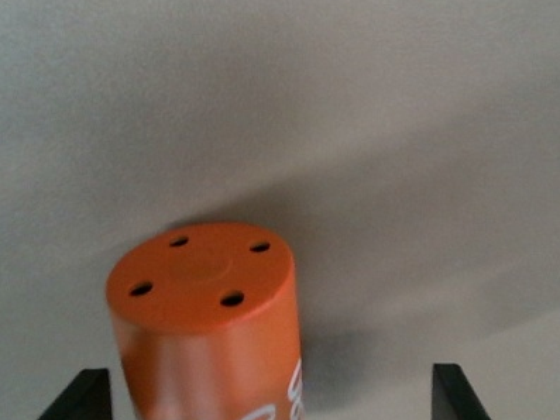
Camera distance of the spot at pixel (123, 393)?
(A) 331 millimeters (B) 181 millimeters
B
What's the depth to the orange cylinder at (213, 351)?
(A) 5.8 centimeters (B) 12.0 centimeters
B
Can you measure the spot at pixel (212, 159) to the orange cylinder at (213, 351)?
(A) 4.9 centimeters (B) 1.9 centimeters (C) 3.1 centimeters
A
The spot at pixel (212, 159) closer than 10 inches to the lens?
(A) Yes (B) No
A
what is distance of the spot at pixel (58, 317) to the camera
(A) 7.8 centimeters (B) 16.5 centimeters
B
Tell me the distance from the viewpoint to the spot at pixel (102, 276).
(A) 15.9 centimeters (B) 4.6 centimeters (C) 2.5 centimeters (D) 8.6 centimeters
A
